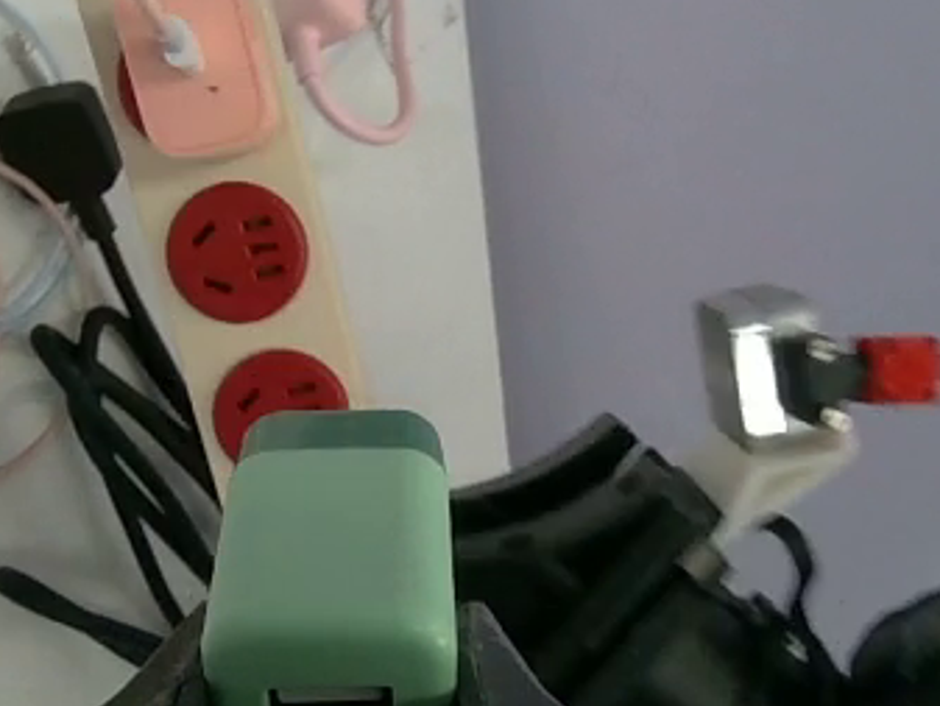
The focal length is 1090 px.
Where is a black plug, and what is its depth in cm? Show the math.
Pixel: (54, 135)
Endpoints: (16, 96), (113, 180)
Size in pixels = √((113 - 16)² + (180 - 96)²) = 128 px
Actual size ≈ 4.0 cm
Distance from the camera = focal length × actual size / size in pixels = 1090 × 4.0 / 128 = 34.1 cm
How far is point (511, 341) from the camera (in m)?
0.72
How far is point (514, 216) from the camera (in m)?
0.70
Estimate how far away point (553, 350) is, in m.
0.71
